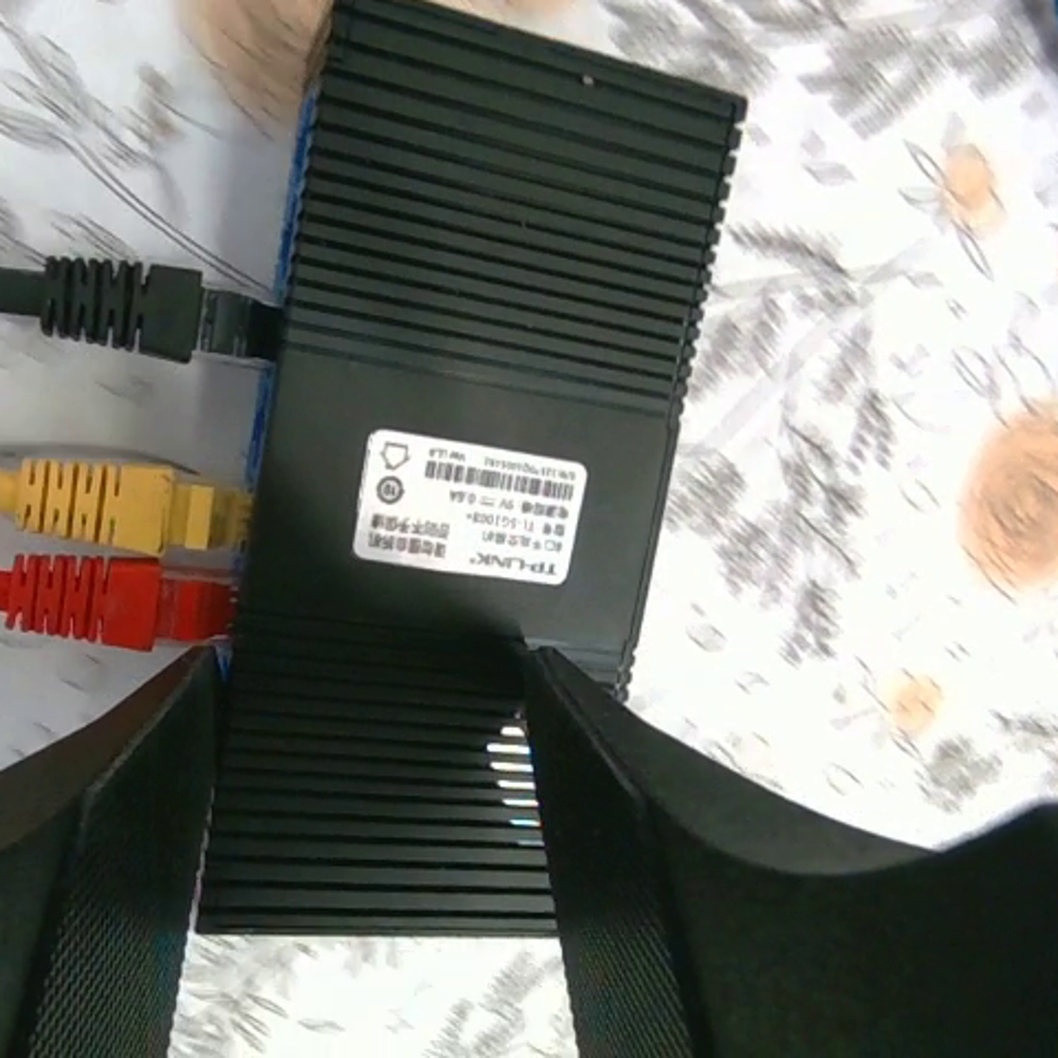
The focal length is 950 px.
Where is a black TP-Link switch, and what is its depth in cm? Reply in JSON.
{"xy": [512, 164], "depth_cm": 13.7}
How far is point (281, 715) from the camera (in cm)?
14.2
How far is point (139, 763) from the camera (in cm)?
9.6
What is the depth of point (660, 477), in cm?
15.0
